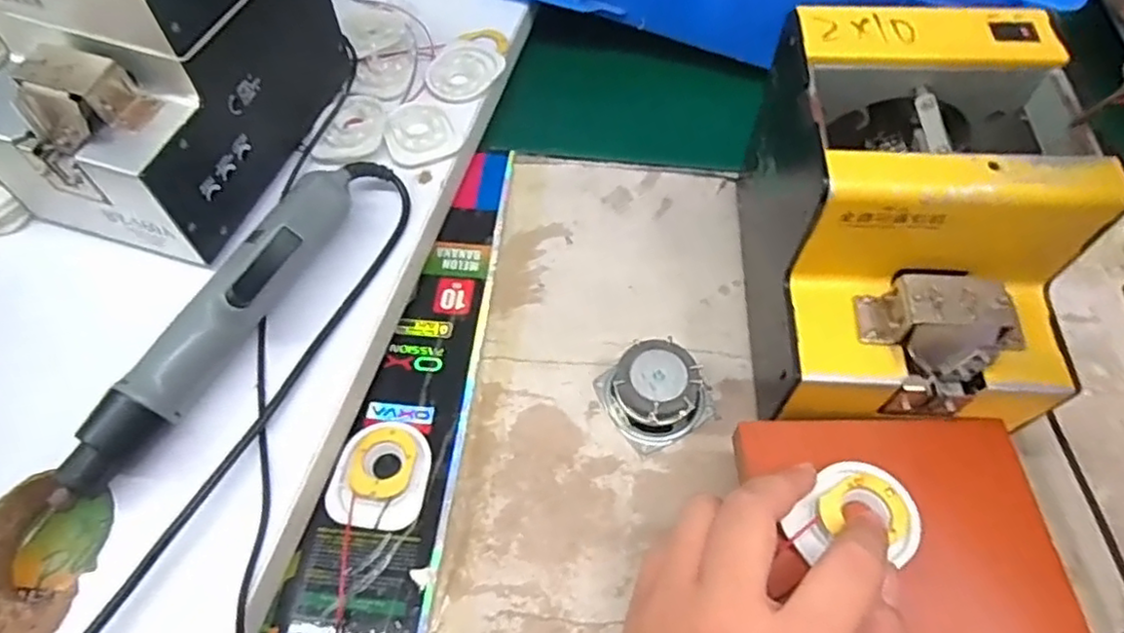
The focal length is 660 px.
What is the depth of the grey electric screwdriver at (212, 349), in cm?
34.8
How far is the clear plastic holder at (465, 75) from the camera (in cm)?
48.1
